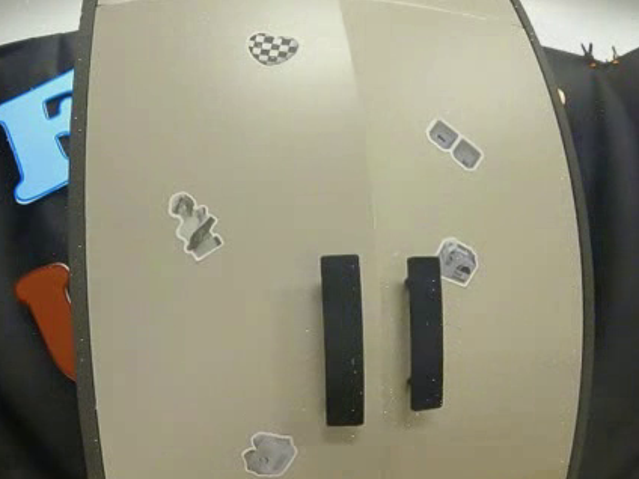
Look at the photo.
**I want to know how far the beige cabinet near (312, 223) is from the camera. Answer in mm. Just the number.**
388

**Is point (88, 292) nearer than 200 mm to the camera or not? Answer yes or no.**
no

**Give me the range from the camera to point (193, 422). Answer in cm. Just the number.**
35.6

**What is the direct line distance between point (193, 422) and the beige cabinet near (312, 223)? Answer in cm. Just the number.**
20.5

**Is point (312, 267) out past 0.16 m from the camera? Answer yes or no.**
yes

